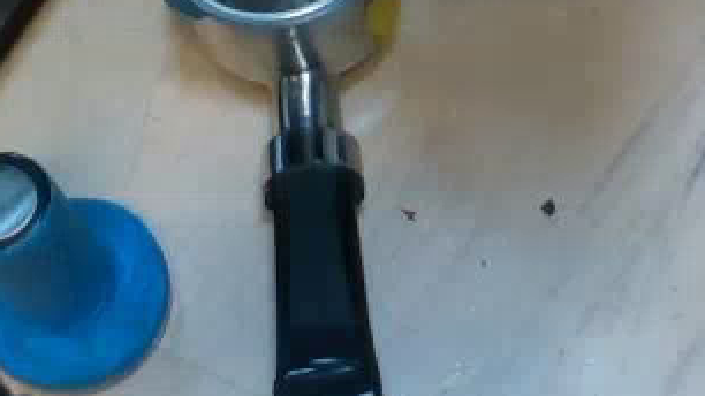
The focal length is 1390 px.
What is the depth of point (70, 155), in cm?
38.4
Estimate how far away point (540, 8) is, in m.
0.387
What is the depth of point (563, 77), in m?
0.378
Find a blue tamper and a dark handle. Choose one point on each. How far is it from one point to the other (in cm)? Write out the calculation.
Blue tamper: at (67, 300), depth ≈ 33.1 cm
Dark handle: at (330, 387), depth ≈ 32.3 cm
Difference across the image ≈ 6.5 cm
Depth difference = 33.1 - 32.3 = 0.8 cm
Distance = √(difference across the image² + depth difference²) = √(6.5² + 0.8²) = 6.5 cm
